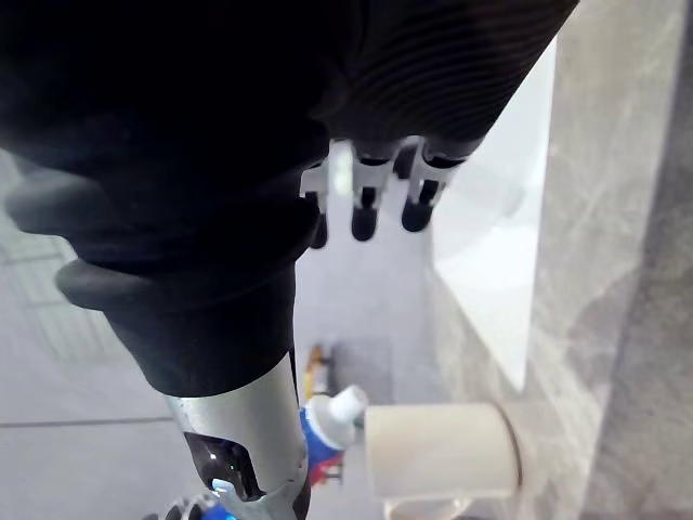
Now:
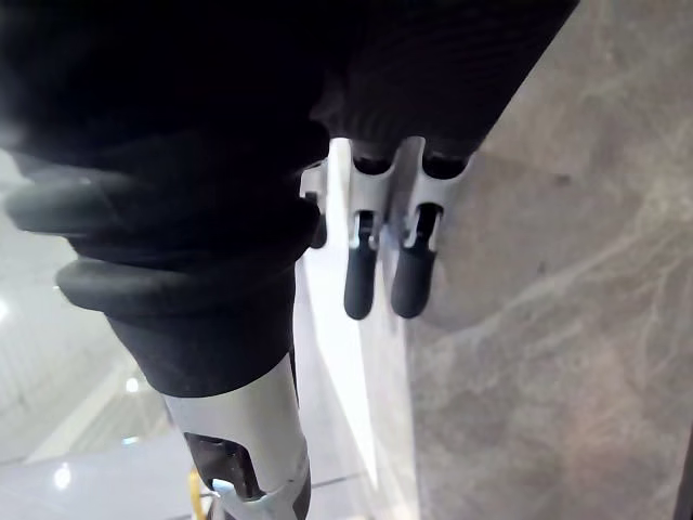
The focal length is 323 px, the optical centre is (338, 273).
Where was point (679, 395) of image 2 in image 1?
out of view
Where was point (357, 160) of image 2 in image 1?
on the gripper
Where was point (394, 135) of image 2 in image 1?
on the gripper
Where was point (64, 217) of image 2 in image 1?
on the gripper
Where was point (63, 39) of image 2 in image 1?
on the gripper
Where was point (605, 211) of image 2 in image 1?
out of view
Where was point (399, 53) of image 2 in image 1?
on the gripper
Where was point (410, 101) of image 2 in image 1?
on the gripper
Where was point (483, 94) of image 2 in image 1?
on the gripper
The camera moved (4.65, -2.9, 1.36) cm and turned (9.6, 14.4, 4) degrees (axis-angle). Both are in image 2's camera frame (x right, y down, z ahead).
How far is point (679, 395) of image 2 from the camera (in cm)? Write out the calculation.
In image 1: out of view, so can't triangulate
Depth by eye: about 18.6 cm
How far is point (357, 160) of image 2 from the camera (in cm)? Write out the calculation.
In image 1: it moves with the camera, so can't triangulate
Depth by eye: about 10.6 cm
